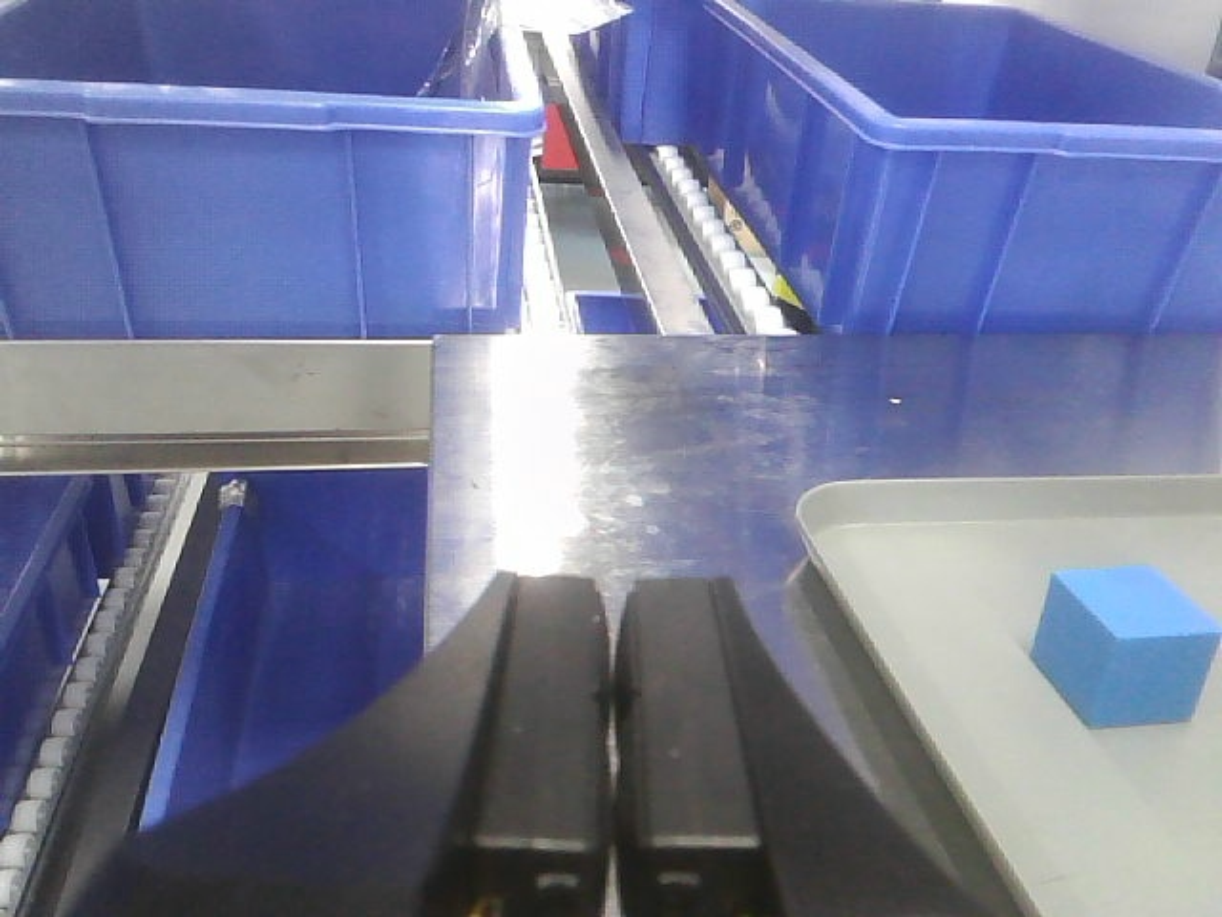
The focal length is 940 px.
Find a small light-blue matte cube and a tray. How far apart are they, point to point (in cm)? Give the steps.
Small light-blue matte cube: at (1127, 648), depth ≈ 28.1 cm
Tray: at (1096, 822), depth ≈ 26.7 cm
Offset across the image ≈ 4.8 cm
Depth offset = 28.1 − 26.7 = 1.4 cm
Distance = √(offset across the image² + depth offset²) = √(4.8² + 1.4²) = 5.0 cm
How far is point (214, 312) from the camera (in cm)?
57.2
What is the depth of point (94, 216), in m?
0.528
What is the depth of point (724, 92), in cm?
90.9
